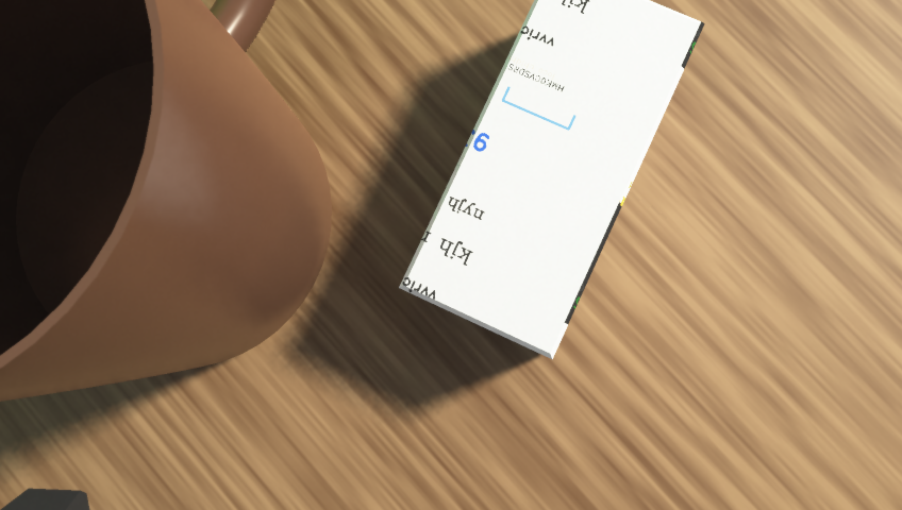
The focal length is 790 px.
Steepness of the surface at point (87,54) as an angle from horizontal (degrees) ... 88°
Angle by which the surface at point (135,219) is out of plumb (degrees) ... 1°
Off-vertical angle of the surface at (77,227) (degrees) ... 90°
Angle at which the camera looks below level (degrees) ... 83°
